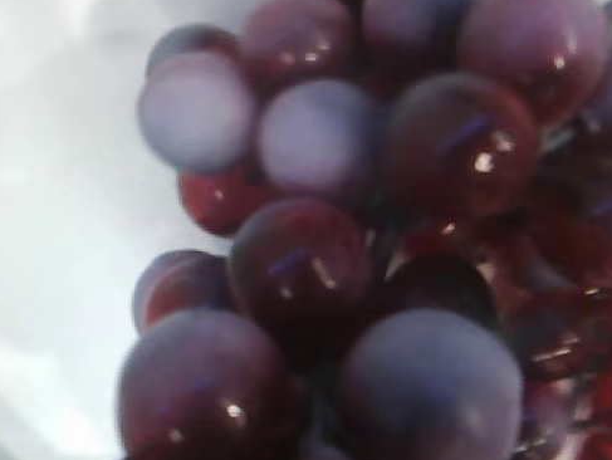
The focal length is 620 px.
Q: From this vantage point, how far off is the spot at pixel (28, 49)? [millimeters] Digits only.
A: 129
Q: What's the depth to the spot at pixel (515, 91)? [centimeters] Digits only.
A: 8.1
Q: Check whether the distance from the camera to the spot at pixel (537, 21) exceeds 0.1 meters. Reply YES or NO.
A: NO.
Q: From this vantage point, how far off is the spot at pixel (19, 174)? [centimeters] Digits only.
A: 13.8
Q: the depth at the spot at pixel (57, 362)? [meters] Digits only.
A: 0.153
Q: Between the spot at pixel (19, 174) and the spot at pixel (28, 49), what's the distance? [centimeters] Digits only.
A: 2.8
